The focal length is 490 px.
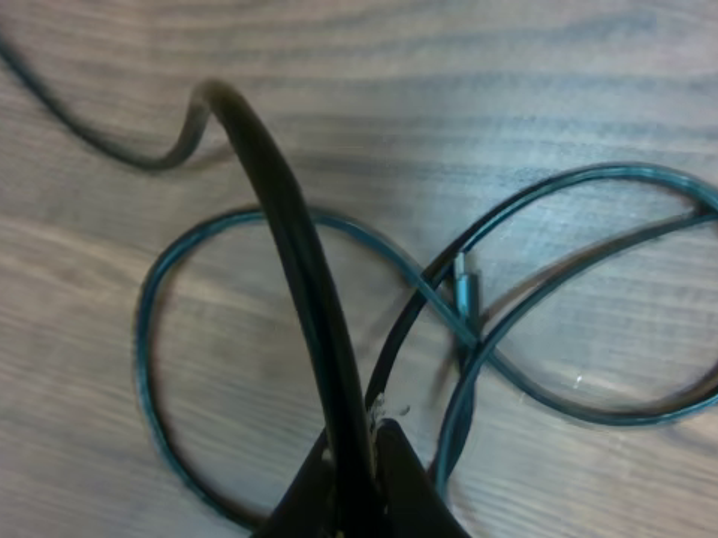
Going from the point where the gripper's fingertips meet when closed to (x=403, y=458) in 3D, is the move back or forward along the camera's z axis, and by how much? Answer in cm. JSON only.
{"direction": "back", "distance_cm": 2.2}

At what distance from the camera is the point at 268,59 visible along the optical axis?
0.554 ft

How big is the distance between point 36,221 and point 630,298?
21.4cm

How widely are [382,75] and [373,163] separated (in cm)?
3.0

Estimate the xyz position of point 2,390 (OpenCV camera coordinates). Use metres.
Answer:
(-0.136, 0.046, 0.186)

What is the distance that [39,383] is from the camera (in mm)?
185

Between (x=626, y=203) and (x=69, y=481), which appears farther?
(x=69, y=481)

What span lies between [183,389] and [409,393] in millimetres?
83

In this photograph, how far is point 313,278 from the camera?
0.079 m

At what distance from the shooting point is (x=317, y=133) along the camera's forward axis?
0.554 ft

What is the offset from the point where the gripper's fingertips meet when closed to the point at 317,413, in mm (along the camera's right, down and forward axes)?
(-16, 18, 80)

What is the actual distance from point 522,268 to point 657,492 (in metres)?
0.092

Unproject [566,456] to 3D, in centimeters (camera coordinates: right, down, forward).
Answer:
(7.3, 6.6, 16.8)

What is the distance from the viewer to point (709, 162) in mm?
157

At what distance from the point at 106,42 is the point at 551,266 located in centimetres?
17.5

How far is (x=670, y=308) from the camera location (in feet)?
0.529

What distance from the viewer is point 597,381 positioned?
165mm

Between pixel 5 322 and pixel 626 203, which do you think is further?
pixel 5 322

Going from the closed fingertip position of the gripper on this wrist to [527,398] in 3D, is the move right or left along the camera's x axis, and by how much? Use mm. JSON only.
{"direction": "right", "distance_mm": 58}

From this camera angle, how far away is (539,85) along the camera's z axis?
161 millimetres

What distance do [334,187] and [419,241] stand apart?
0.115 ft

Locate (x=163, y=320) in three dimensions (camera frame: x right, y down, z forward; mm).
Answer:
(-71, 19, 178)

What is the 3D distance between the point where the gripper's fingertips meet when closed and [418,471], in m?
0.027

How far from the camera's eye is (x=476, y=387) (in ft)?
0.555
